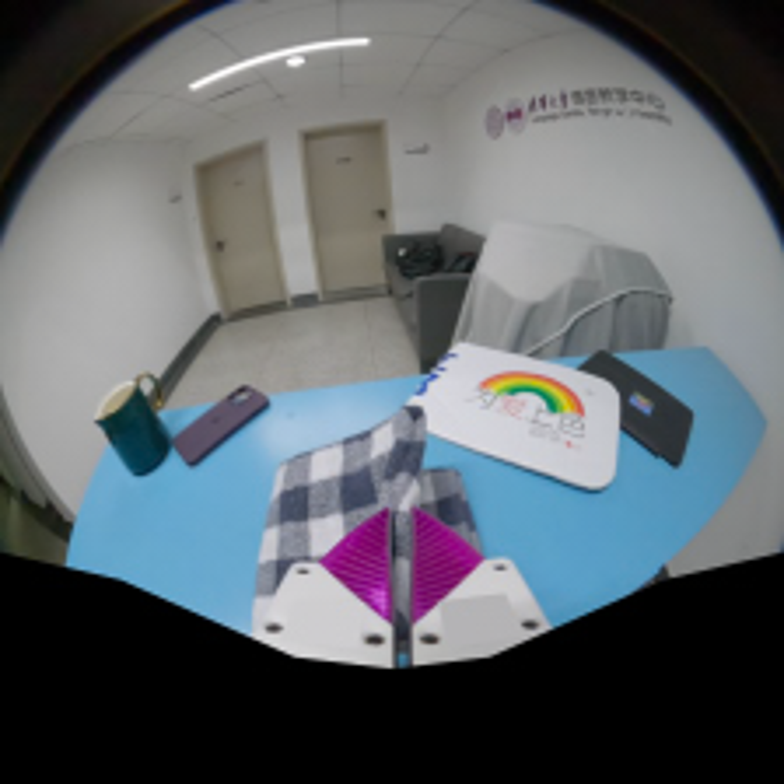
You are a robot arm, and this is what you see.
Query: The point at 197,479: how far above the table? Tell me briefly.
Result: It's 0.000 m up.
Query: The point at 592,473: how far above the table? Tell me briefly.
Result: It's 0.015 m up.
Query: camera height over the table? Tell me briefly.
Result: It's 0.277 m up.
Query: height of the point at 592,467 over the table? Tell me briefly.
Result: Its height is 0.015 m.
